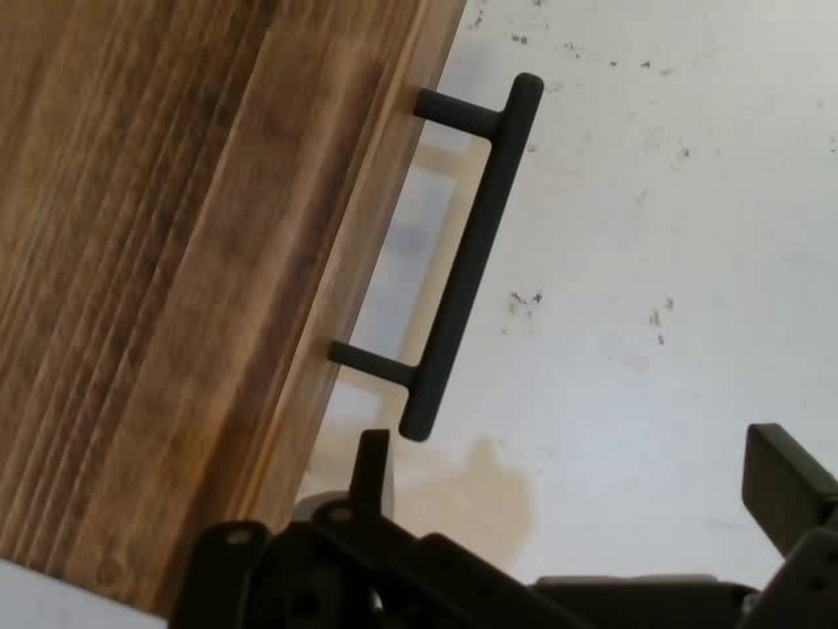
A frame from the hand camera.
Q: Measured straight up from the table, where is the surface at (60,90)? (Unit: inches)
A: 5
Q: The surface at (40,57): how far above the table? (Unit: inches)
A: 5
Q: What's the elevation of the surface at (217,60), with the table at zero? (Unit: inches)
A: 6
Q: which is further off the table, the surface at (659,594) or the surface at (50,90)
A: surface at (659,594)
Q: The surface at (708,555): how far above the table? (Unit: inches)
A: 0
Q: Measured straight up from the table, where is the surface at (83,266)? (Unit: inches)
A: 5
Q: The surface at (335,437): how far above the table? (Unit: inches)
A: 0
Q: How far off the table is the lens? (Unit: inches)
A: 17
